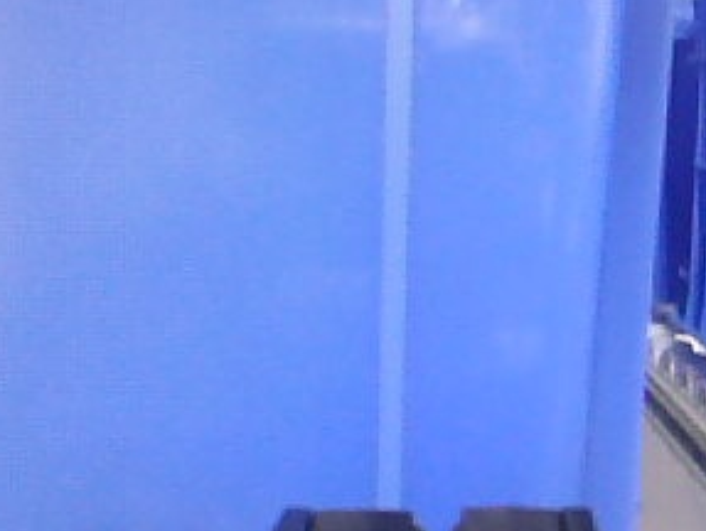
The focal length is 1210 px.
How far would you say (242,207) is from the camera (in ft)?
0.542

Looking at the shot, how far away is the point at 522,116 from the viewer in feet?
0.559

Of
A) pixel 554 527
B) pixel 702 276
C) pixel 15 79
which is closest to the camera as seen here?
pixel 554 527

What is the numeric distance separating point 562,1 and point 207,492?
0.087 meters

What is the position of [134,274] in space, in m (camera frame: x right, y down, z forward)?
(-0.030, 0.001, 0.167)

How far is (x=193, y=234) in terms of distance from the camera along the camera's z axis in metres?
0.166

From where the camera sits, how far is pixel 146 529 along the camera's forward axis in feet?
0.590

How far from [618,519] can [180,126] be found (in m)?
0.096

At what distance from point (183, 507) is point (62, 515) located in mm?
17

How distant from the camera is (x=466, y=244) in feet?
0.569

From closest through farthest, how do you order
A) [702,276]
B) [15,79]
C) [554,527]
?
[554,527]
[15,79]
[702,276]

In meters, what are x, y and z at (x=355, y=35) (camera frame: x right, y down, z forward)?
(0.000, -0.031, 0.161)

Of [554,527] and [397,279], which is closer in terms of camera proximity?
[554,527]

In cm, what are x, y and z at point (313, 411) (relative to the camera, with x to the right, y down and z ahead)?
(-0.6, 2.1, 17.5)

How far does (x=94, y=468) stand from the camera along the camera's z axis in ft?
0.570

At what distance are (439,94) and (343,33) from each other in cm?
1.6

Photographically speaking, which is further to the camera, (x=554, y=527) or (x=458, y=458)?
(x=458, y=458)

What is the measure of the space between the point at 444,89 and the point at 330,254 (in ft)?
0.090

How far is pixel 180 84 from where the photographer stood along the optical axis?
16.0 centimetres

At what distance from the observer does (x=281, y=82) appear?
16.1cm

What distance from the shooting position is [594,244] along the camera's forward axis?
0.179m

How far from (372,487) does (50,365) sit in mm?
50
